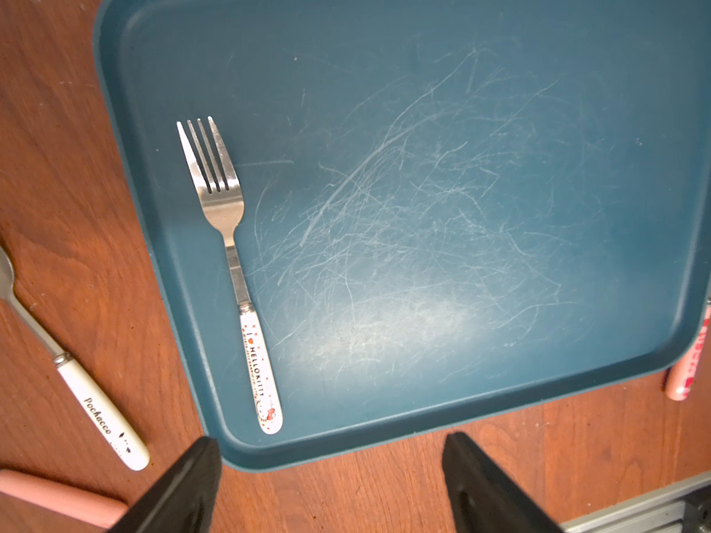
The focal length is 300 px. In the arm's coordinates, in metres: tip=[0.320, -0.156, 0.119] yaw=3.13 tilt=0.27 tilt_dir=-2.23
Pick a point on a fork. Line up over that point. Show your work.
Fork: at (238, 280)
Spot straight below the gripper: (310, 312)
Error right in the picture ≈ -0.042 m
Error up in the picture ≈ 0.024 m
Picture right, in the arm's axes = (cos(yaw), sin(yaw)) = (cos(3.13), sin(3.13)) = (-1.000, 0.012)
Picture up, in the arm's axes = (-sin(yaw), cos(yaw)) = (-0.012, -1.000)
Move = error right × picture right + error up × picture up = -0.042 × (-1.000, 0.012) + 0.024 × (-0.012, -1.000) = (0.042, -0.025) m
Goal = tip + move = (0.320, -0.156) + (0.042, -0.025) = (0.362, -0.181) m
Length of the move = √(0.042² + (-0.025)²) = 0.049 m
Lined up before moving (within 0.02 m)? 0.049 ≥ 0.02, so no
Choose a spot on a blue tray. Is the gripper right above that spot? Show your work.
Blue tray: at (467, 230)
Spot straight below the gripper: (310, 312)
Error right in the picture ≈ 0.103 m
Error up in the picture ≈ 0.046 m
Picture right, in the arm's axes = (cos(yaw), sin(yaw)) = (cos(3.13), sin(3.13)) = (-1.000, 0.012)
Picture up, in the arm's axes = (-sin(yaw), cos(yaw)) = (-0.012, -1.000)
Move = error right × picture right + error up × picture up = 0.103 × (-1.000, 0.012) + 0.046 × (-0.012, -1.000) = (-0.104, -0.045) m
Goal = tip + move = (0.320, -0.156) + (-0.104, -0.045) = (0.216, -0.201) m
Length of the move = √((-0.104)² + (-0.045)²) = 0.113 m
Lined up (within 0.02 m)? 0.113 ≥ 0.02, so no
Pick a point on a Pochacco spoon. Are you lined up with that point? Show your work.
Pochacco spoon: at (29, 323)
Spot straight below the gripper: (310, 312)
Error right in the picture ≈ -0.157 m
Error up in the picture ≈ 0.004 m
Picture right, in the arm's axes = (cos(yaw), sin(yaw)) = (cos(3.13), sin(3.13)) = (-1.000, 0.012)
Picture up, in the arm's axes = (-sin(yaw), cos(yaw)) = (-0.012, -1.000)
Move = error right × picture right + error up × picture up = -0.157 × (-1.000, 0.012) + 0.004 × (-0.012, -1.000) = (0.157, -0.006) m
Goal = tip + move = (0.320, -0.156) + (0.157, -0.006) = (0.477, -0.162) m
Length of the move = √(0.157² + (-0.006)²) = 0.157 m
Lined up (within 0.02 m)? 0.157 ≥ 0.02, so no
